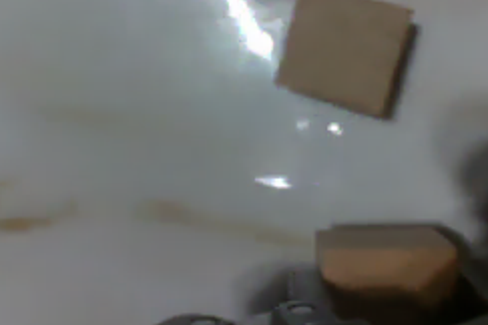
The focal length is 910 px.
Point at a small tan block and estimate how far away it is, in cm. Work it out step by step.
Position in the image: (350, 33)
Edge pixels: (287, 33), (401, 65)
Span in pixels = √((401 - 287)² + (65 - 33)²) = 118 px
Physical span ≈ 3.0 cm
Distance = focal length × physical span / span in pixels = 910 × 3.0 / 118 = 23.1 cm
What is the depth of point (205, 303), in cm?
26.7
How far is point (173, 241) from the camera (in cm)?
26.8
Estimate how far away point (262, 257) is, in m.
0.265
